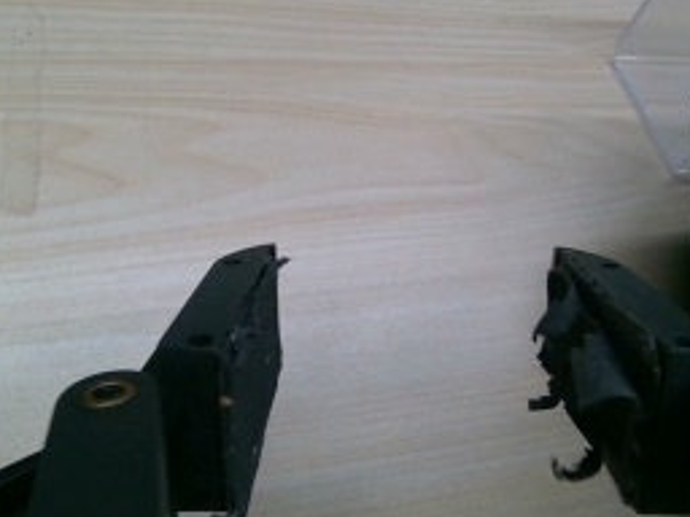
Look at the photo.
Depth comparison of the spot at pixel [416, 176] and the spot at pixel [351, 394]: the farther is the spot at pixel [416, 176].
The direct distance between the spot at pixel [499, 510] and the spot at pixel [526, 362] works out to 4 centimetres.
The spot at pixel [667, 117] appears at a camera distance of 23 centimetres.
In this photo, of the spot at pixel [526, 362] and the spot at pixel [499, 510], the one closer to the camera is the spot at pixel [499, 510].
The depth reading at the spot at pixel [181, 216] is 17 centimetres.
